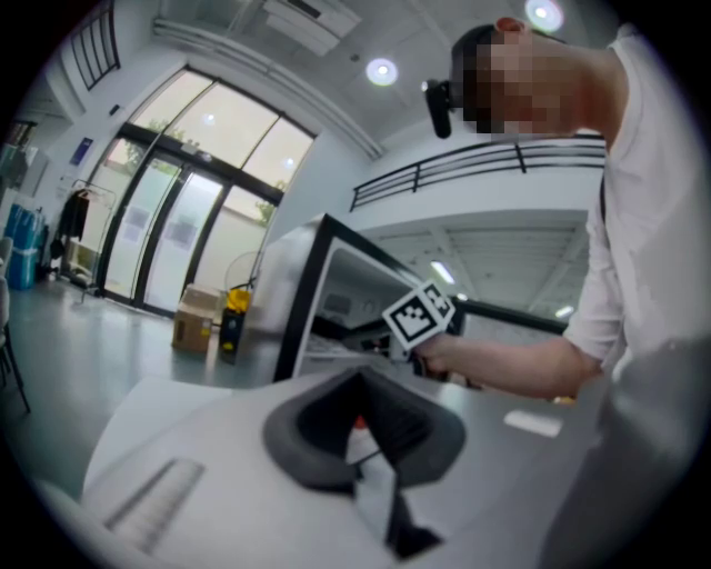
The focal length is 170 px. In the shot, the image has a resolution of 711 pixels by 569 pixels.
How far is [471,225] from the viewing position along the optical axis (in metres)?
2.054

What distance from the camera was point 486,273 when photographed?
3.170 metres

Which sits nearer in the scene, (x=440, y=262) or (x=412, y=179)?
(x=412, y=179)

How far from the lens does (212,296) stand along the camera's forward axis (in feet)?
6.469

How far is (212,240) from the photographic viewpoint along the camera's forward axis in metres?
2.154

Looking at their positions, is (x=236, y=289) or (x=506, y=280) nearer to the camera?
(x=236, y=289)

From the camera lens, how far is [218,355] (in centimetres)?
185.9

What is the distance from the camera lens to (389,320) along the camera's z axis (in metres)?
0.238

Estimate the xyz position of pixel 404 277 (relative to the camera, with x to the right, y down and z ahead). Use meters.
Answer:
(0.088, -0.012, 0.302)

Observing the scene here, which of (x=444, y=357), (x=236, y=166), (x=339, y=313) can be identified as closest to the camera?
(x=444, y=357)

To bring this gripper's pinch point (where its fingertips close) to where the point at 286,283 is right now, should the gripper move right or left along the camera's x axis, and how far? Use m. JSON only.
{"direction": "left", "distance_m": 0.100}

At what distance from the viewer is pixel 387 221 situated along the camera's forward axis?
2.366 meters

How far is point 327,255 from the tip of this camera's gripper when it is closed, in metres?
0.128

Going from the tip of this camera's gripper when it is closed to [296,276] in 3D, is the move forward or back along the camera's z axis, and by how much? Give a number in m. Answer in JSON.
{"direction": "forward", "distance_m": 0.079}

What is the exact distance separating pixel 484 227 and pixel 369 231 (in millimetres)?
1780

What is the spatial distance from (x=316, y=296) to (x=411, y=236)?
313.0 cm

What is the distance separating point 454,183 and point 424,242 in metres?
1.287

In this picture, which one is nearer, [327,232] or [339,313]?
[327,232]

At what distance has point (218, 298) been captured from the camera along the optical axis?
207.1cm

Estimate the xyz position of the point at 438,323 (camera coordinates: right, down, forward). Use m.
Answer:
(0.108, 0.054, 0.208)

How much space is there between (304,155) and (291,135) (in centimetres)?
54.5

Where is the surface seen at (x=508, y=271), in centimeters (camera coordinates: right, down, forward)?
(306.3, -24.5, 271.0)

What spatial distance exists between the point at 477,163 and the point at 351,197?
2574 mm

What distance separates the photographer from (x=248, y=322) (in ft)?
1.167

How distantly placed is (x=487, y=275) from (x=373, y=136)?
4.295 meters

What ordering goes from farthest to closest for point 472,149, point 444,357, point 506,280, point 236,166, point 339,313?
point 506,280 > point 236,166 > point 472,149 > point 339,313 > point 444,357

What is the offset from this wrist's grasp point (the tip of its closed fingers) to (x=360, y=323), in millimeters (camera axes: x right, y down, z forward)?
(2, 75, 414)
